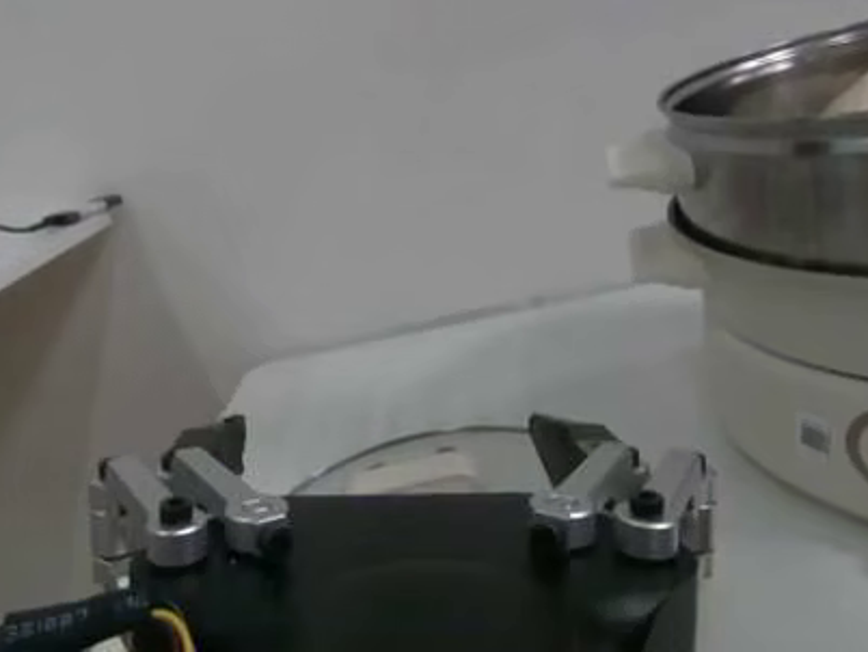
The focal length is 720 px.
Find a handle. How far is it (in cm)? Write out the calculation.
Location: (651, 165)
Edge pixels: (607, 161), (692, 161)
Size in the image = 692 - 607 = 85 px
Actual size ≈ 4.8 cm
Depth = focal length · actual size / size in the image = 720 · 4.8 / 85 = 40.7 cm
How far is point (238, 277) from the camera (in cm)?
79.3
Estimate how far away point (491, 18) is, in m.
0.674
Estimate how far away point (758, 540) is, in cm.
36.7
